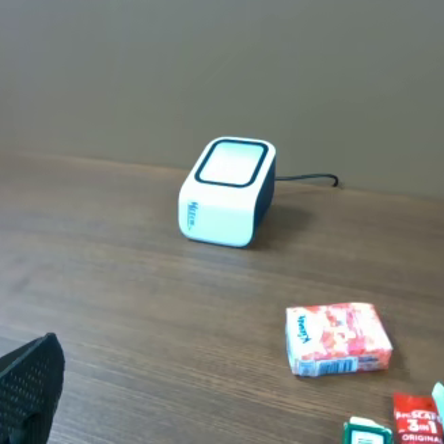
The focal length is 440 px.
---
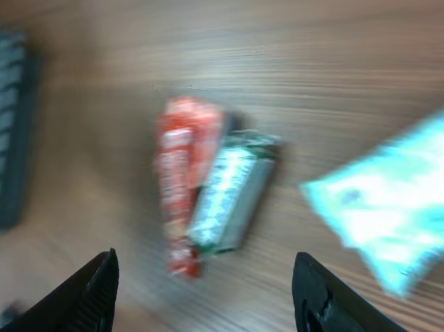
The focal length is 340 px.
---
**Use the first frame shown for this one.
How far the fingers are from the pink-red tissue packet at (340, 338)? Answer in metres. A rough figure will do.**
0.25 m

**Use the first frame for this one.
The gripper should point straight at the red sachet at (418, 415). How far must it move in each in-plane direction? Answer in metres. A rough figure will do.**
right: 0.09 m / down: 0.18 m

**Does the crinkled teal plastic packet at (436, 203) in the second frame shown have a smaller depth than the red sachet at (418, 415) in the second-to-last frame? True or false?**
true

